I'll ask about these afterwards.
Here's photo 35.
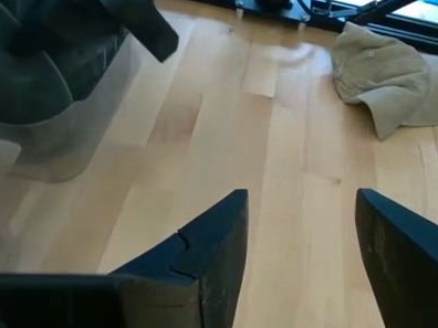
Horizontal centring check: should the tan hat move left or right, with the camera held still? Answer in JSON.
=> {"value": "left"}
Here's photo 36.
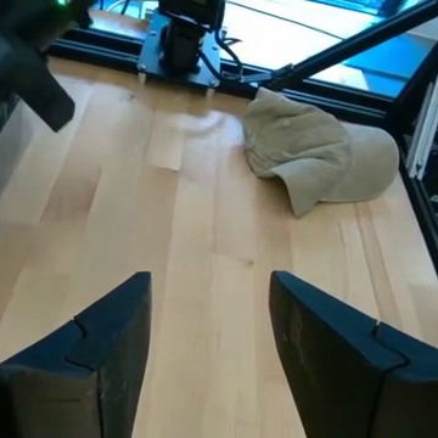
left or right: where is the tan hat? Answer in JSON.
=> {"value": "right"}
